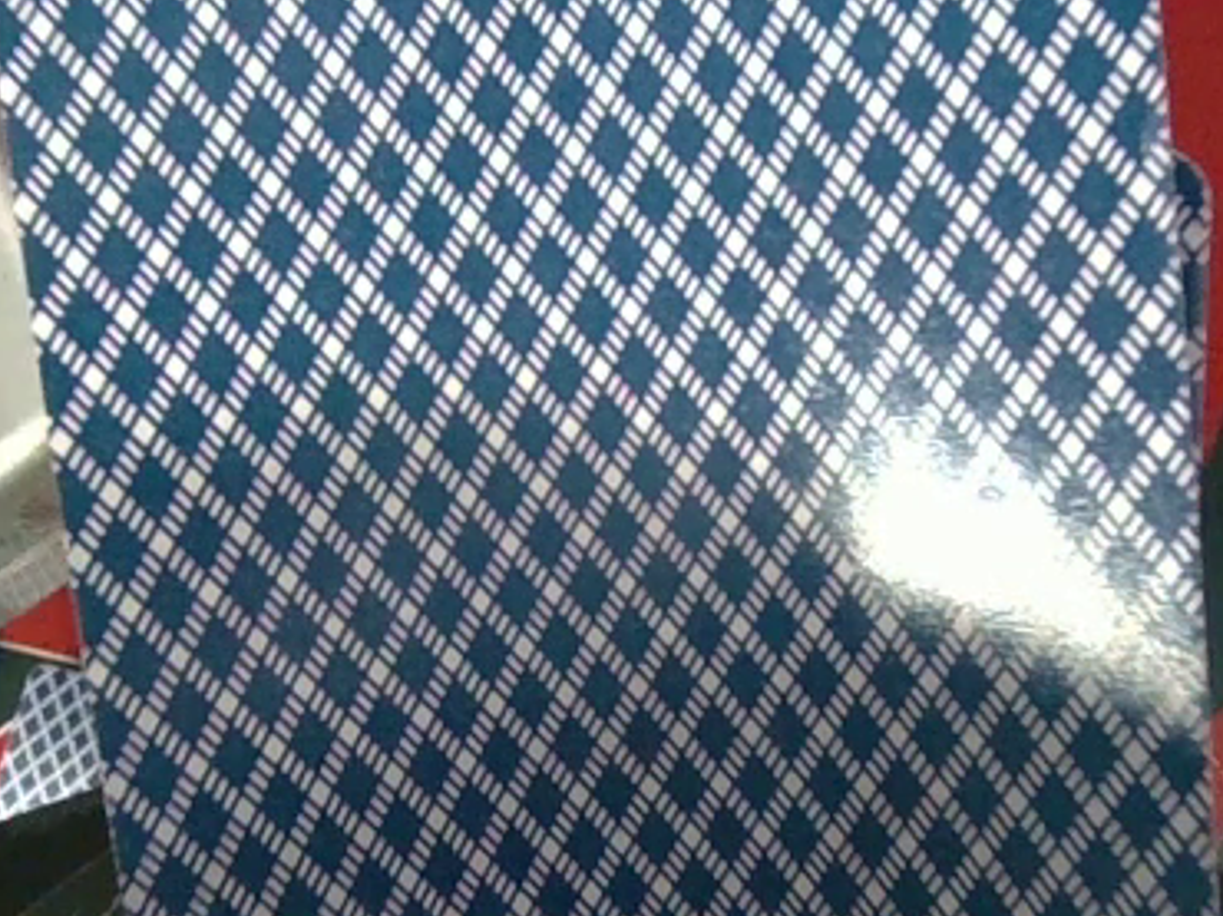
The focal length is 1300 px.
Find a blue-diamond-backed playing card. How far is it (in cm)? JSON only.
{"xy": [609, 302], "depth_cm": 6.8}
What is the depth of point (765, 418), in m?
0.068
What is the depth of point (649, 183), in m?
0.068
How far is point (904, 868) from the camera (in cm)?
6.9
